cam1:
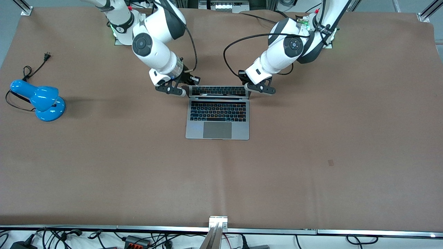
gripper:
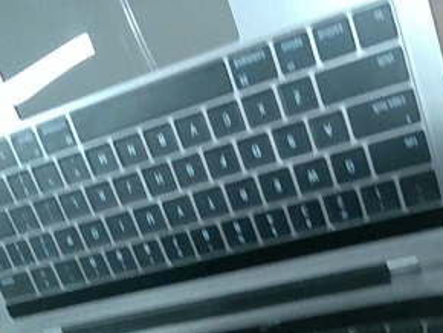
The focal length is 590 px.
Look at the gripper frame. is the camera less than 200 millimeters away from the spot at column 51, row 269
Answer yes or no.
No

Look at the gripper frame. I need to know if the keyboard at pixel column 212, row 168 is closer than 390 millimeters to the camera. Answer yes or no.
Yes

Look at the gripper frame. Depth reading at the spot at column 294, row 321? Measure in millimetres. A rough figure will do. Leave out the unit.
273

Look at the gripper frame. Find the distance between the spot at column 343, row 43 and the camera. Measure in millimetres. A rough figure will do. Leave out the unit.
260

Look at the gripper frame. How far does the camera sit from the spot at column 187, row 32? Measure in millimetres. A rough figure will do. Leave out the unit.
289

